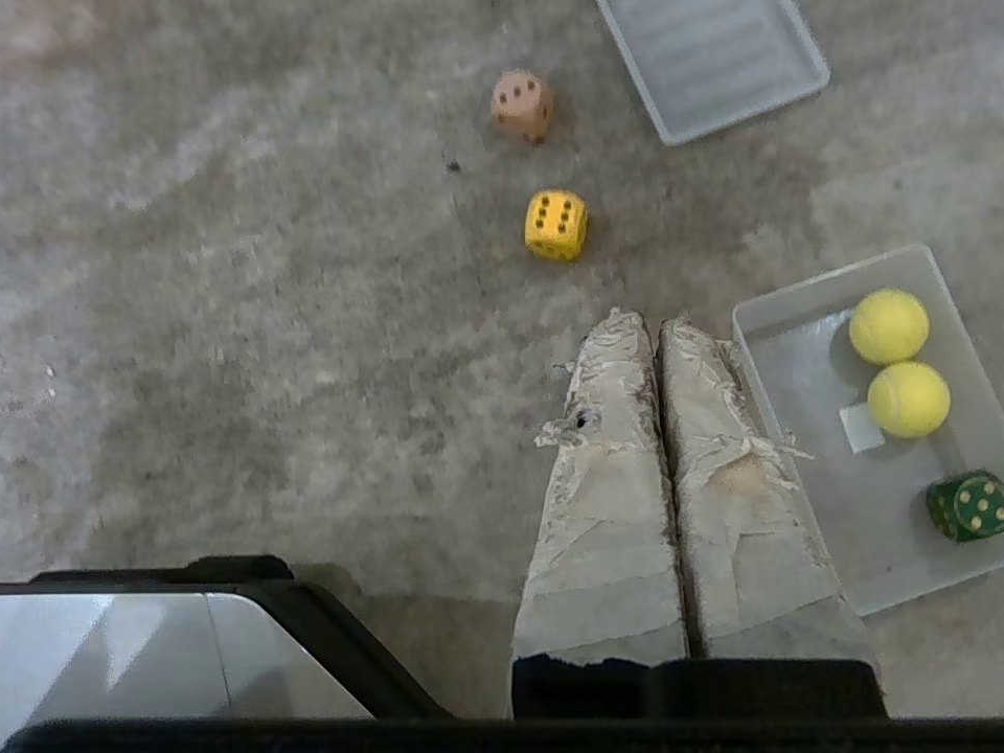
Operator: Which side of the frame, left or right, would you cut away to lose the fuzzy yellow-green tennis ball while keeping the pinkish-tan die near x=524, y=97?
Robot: right
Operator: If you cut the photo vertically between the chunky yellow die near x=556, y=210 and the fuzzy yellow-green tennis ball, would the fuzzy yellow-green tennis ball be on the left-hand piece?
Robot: no
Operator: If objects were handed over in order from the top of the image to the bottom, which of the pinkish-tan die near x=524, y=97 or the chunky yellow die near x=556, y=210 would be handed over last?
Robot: the chunky yellow die
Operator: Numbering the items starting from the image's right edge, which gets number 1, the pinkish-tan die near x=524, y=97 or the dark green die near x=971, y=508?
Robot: the dark green die
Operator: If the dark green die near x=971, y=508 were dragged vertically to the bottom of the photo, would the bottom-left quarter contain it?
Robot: no
